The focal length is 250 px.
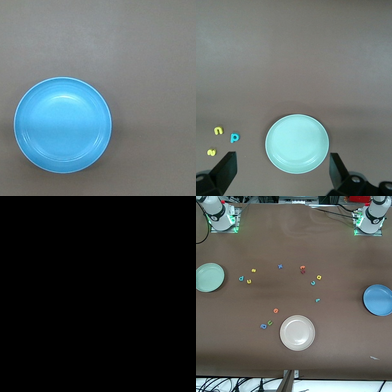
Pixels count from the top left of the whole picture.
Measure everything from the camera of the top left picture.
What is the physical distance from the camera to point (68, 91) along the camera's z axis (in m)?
0.509

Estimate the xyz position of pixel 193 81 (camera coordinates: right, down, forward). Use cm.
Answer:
(19.6, -3.4, 54.3)

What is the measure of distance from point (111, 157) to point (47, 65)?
0.239m

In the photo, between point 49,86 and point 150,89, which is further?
point 150,89

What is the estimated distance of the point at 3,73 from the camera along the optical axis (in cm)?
49.6

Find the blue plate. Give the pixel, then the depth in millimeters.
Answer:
(63, 125), 515 millimeters

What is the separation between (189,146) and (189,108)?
8.2 cm

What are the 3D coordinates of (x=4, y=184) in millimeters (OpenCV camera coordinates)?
(-203, 188, 515)

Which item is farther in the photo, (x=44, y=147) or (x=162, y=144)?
(x=162, y=144)

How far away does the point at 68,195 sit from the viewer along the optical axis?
0.533m

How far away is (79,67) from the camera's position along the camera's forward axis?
0.515 meters

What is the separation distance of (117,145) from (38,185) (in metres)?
0.194

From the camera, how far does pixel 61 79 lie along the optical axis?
0.489 metres

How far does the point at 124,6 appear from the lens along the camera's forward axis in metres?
0.514

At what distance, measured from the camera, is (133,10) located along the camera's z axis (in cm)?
51.7

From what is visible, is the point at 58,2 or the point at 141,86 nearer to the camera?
the point at 58,2

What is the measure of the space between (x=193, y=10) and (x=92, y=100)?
0.884 ft

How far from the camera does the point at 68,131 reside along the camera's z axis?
0.518 metres
